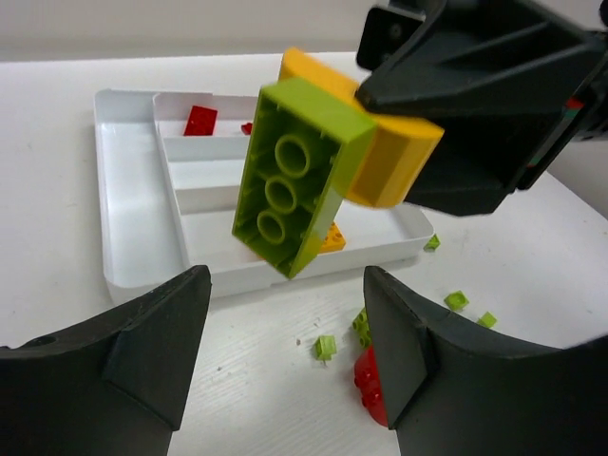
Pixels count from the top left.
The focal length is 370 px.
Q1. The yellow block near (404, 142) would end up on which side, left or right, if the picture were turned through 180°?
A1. Left

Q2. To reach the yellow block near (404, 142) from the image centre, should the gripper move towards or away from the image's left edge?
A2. Away from

